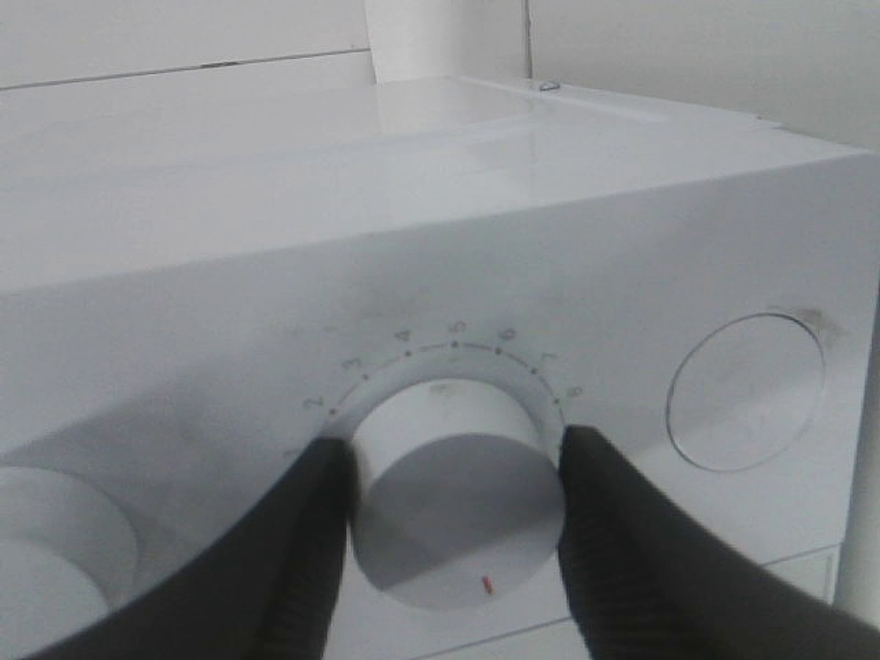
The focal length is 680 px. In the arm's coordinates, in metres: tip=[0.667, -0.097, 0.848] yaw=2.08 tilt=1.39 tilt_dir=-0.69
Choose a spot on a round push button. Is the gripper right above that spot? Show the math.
Round push button: at (743, 392)
Where the gripper would land: (468, 536)
Error right in the picture ≈ -0.019 m (measured parallel to the ground, though from here the point appears right of the landing spot)
Error up in the picture ≈ 0.003 m
Picture right, in the arm's axes = (cos(yaw), sin(yaw)) = (cos(2.08), sin(2.08)) = (-0.487, 0.873)
Picture up, in the arm's axes = (-sin(yaw), cos(yaw)) = (-0.873, -0.487)
Move = error right * picture right + error up * picture up = -0.019 * (-0.487, 0.873) + 0.003 * (-0.873, -0.487) = (0.007, -0.018) m
New position = tip + move = (0.667, -0.097) + (0.007, -0.018) = (0.674, -0.115) m
Distance to move = sqrt(0.007^2 + (-0.018)^2) = 0.019 m
Lined up (within 0.02 m)? 0.019 < 0.02, so yes
